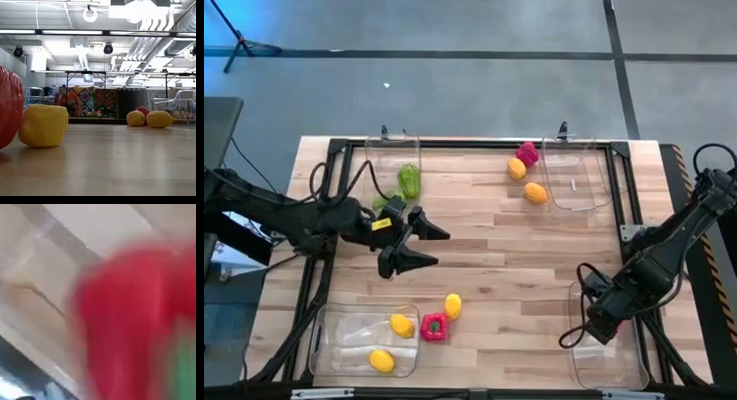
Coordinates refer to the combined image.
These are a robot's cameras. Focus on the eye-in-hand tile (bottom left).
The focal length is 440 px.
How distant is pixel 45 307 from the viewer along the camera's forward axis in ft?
0.933

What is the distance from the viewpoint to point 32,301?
28.3 cm

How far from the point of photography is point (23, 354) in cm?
30.5

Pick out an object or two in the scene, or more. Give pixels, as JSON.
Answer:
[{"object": "blurred red pepper", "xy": [184, 353]}]

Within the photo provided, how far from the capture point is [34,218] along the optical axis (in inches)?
10.09

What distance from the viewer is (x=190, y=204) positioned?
0.757ft

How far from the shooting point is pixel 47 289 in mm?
277

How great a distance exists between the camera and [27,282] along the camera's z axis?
0.278m

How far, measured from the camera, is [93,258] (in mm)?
259
